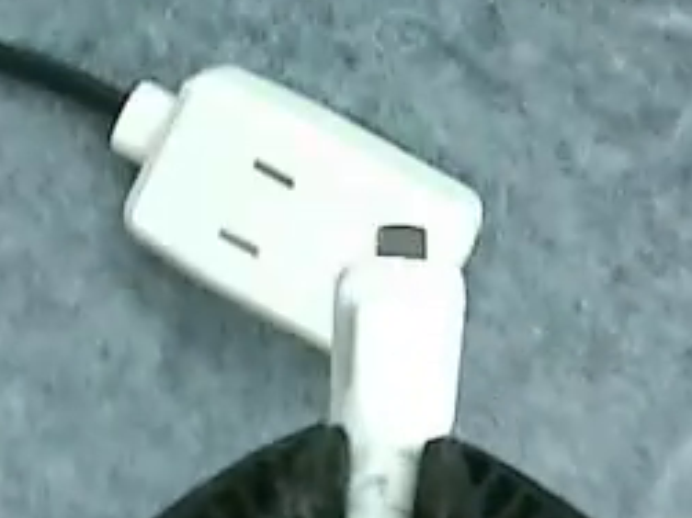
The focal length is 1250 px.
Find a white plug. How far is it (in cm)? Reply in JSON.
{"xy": [268, 191], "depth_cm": 18.7}
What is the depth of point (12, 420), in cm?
22.2
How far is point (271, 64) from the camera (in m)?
0.212
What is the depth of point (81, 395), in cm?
22.3
